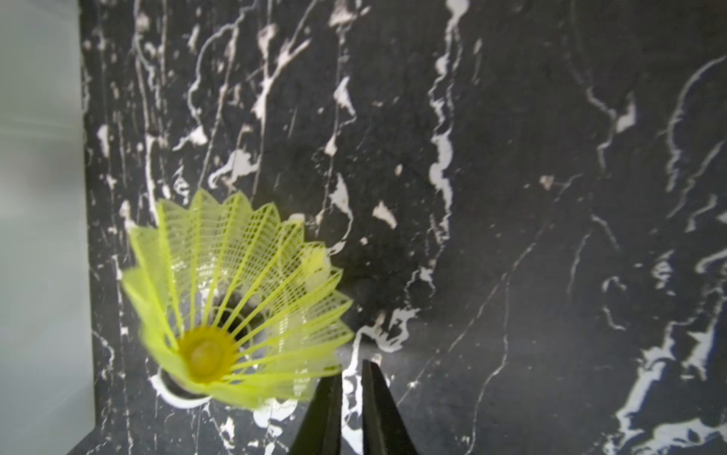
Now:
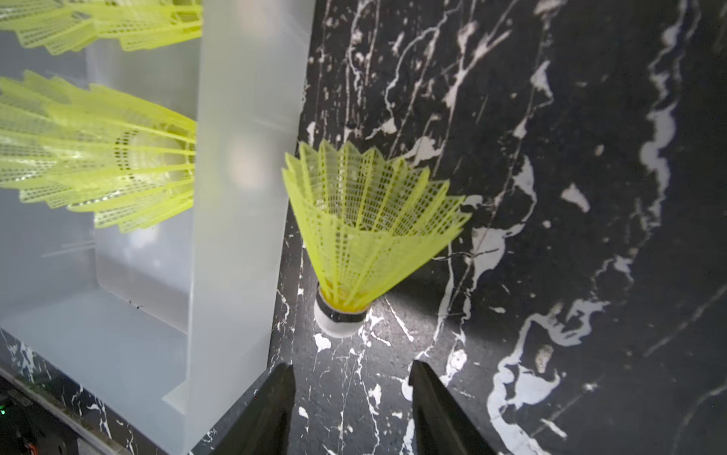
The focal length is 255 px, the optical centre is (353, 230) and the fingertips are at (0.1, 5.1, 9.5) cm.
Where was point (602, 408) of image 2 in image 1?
[423, 401]
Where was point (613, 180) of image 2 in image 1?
[412, 198]
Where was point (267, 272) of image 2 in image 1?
[74, 310]
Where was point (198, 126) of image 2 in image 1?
out of view
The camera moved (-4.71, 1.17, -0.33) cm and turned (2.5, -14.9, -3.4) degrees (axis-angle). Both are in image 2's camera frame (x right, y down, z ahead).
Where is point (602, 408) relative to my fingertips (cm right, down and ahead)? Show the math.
Same point in image 1: (423, 401)
Lens distortion: small
Without the rotation = (423, 401) rotated by (-2.5, 14.9, 3.4) degrees = (493, 445)
Disparity in x = 493 - 602 = -109 px
Pixels from centre = 493 - 353 = 140 px
Depth = (focal length * move right - pixels from centre * move ahead) / disparity = (255 * (-4.71) - 140 * (-0.33)) / (-109) = (-1201.05 - (-46.2)) / (-109) = -1154.85 / (-109) = 10.6 cm
Right of the camera ~ 10.4 cm
Down from the camera ~ 6.9 cm
From the fingertips = (right, down, depth) - fingertips = (10.4, 6.9, 10.6) - (0.1, 5.1, 9.5) = (10.3, 1.8, 1.1) cm
Between the fingers? no
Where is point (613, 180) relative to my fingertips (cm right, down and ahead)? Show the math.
Same point in image 1: (412, 198)
Lens distortion: small
Without the rotation = (412, 198) rotated by (-2.5, 14.9, 3.4) degrees = (489, 213)
Disparity in x = 489 - 613 = -124 px
Pixels from centre = 489 - 353 = 136 px
Depth = (focal length * move right - pixels from centre * move ahead) / disparity = (255 * (-4.71) - 136 * (-0.33)) / (-124) = (-1201.05 - (-44.88)) / (-124) = -1156.17 / (-124) = 9.3 cm
Right of the camera = (x - centre x) * depth / focal length = (613 - 353) * 9.3 / 255 = 9.5 cm
Down from the camera = (y - centre y) * depth / focal length = (180 - 230) * 9.3 / 255 = -1.8 cm
From the fingertips = (right, down, depth) - fingertips = (9.5, -1.8, 9.3) - (0.1, 5.1, 9.5) = (9.4, -6.9, -0.2) cm
Between the fingers? no
